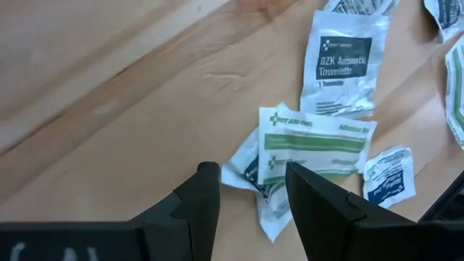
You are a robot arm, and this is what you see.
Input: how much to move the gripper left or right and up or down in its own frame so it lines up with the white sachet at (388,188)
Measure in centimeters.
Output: The gripper should go 10.0cm right and 3.8cm down.
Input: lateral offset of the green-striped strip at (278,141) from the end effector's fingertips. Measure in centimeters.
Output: For the green-striped strip at (278,141): 1.1cm right.
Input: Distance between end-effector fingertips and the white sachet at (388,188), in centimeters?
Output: Distance is 11.6cm.
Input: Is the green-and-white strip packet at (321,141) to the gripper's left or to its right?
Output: That's right.
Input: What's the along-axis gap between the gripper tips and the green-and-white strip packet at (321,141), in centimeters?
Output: The green-and-white strip packet at (321,141): 1.6cm.
